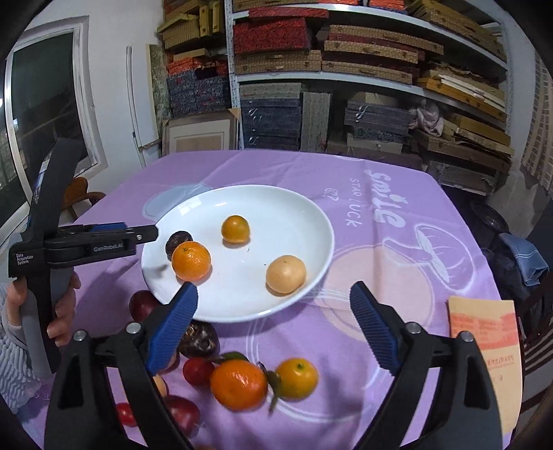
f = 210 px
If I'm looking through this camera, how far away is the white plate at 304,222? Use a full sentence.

In camera coordinates, the white plate at 304,222 has a depth of 30.9 cm.

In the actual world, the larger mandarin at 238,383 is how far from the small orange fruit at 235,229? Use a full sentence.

As the crow flies, the larger mandarin at 238,383 to the small orange fruit at 235,229 is 19.8 cm.

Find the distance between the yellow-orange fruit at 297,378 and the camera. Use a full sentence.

Looking through the camera, the yellow-orange fruit at 297,378 is about 13.0 cm away.

